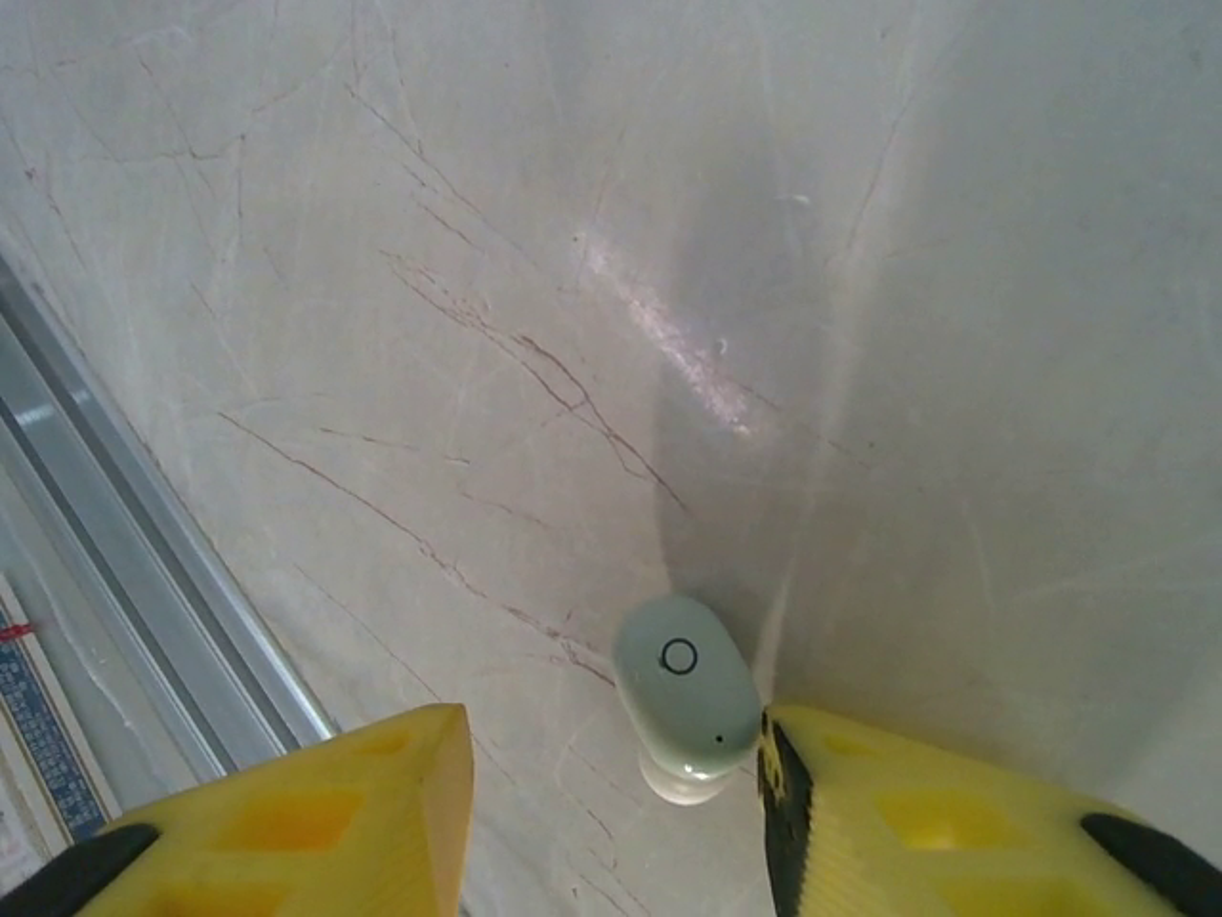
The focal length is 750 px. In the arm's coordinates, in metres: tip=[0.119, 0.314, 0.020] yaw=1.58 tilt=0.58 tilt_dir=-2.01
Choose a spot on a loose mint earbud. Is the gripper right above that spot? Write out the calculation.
Loose mint earbud: at (684, 711)
Where the gripper would land: (617, 740)
Offset right in the image ≈ 0.010 m
Offset up in the image ≈ 0.007 m
Image right, in the arm's axes = (cos(yaw), sin(yaw)) = (cos(1.58), sin(1.58)) = (-0.009, 1.000)
Image up, in the arm's axes = (-sin(yaw), cos(yaw)) = (-1.000, -0.009)
Move = offset right × image right + offset up × image up = 0.010 × (-0.009, 1.000) + 0.007 × (-1.000, -0.009) = (-0.007, 0.010) m
Goal = tip + move = (0.119, 0.314) + (-0.007, 0.010) = (0.112, 0.324) m
Distance to move = √((-0.007)² + 0.010²) = 0.012 m
Lined up (within 0.02 m)? 0.012 < 0.02, so yes
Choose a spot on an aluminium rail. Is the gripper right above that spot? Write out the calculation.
Aluminium rail: at (117, 518)
Where the gripper would land: (617, 740)
Offset right in the image ≈ -0.143 m
Offset up in the image ≈ 0.004 m
Image right, in the arm's axes = (cos(yaw), sin(yaw)) = (cos(1.58), sin(1.58)) = (-0.009, 1.000)
Image up, in the arm's axes = (-sin(yaw), cos(yaw)) = (-1.000, -0.009)
Move = offset right × image right + offset up × image up = -0.143 × (-0.009, 1.000) + 0.004 × (-1.000, -0.009) = (-0.003, -0.143) m
Goal = tip + move = (0.119, 0.314) + (-0.003, -0.143) = (0.116, 0.171) m
Distance to move = √((-0.003)² + (-0.143)²) = 0.143 m
Lined up (within 0.02 m)? 0.143 ≥ 0.02, so no
